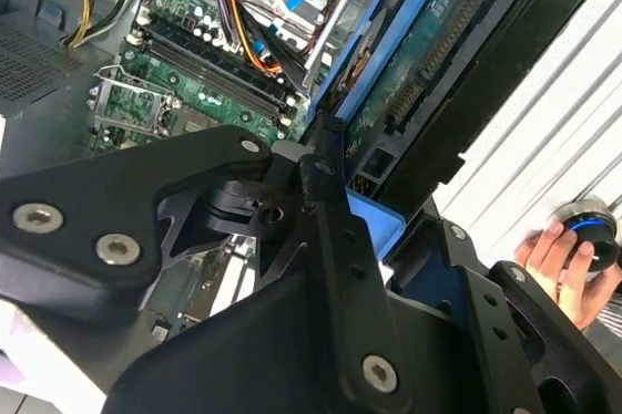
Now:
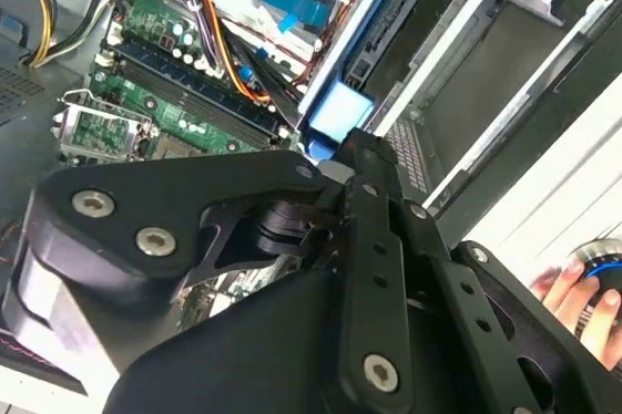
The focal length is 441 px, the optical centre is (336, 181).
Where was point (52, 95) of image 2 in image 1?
[89, 70]
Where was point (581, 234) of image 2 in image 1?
[559, 197]
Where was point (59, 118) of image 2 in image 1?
[94, 92]
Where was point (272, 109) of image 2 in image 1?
[280, 80]
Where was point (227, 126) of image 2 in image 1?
[241, 98]
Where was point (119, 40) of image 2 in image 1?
[147, 21]
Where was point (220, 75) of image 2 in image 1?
[235, 51]
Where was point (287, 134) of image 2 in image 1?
[294, 103]
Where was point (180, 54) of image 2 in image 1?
[200, 33]
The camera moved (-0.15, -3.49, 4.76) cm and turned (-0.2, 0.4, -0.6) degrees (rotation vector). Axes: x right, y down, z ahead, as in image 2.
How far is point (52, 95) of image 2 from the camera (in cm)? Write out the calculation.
In image 1: (89, 70)
Lens distortion: small
Without the rotation = (89, 70) rotated by (0.2, -0.4, 0.6) degrees = (86, 65)
Disparity in x = 86 − 52 = 34 px
Pixels from centre = 86 − 336 = -250 px
Depth = (focal length × move right − pixels from centre × move ahead) / disparity = (441 × (-0.15) − (-250) × 4.76) / 34 = (-66.15 − (-1190)) / 34 = 1123.85 / 34 = 33.1 cm
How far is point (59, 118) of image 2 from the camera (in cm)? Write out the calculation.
In image 1: (94, 92)
Lens distortion: small
Without the rotation = (94, 92) rotated by (0.2, -0.4, 0.6) degrees = (91, 87)
Disparity in x = 91 − 59 = 32 px
Pixels from centre = 91 − 336 = -245 px
Depth = (focal length × move right − pixels from centre × move ahead) / disparity = (441 × (-0.15) − (-245) × 4.76) / 32 = (-66.15 − (-1166.2)) / 32 = 1100.05 / 32 = 34.4 cm
